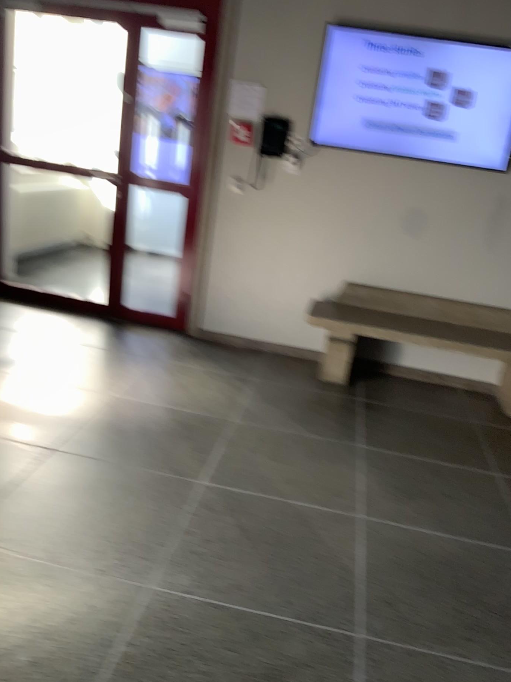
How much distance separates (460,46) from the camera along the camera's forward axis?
12.2 ft

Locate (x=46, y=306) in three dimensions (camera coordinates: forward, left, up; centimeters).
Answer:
(463, 161, 26)

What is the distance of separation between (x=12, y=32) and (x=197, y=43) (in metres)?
1.38

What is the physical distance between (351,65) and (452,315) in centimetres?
175

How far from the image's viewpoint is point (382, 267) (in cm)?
421

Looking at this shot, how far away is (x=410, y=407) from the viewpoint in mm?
3794

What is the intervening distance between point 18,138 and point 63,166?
0.40 metres

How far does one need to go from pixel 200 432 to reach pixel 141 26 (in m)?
2.81

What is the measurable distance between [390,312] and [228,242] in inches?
49.6

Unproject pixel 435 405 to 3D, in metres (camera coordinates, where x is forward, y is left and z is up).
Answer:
(3.90, -1.17, -0.41)

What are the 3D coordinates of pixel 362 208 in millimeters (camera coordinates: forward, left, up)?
(4123, -734, 902)

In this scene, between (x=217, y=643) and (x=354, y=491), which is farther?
(x=354, y=491)

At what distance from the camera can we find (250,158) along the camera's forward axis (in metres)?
4.15

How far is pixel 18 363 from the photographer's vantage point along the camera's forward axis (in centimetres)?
355

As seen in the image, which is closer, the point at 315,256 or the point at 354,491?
the point at 354,491

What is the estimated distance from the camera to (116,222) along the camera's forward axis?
181 inches

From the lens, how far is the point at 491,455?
328 cm

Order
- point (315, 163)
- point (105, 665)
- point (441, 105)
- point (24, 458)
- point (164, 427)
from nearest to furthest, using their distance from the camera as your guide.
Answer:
1. point (105, 665)
2. point (24, 458)
3. point (164, 427)
4. point (441, 105)
5. point (315, 163)

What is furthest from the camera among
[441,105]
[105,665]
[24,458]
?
[441,105]

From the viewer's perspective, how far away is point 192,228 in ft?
14.4

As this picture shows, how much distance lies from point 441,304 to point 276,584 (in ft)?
8.72

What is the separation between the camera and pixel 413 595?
6.88ft
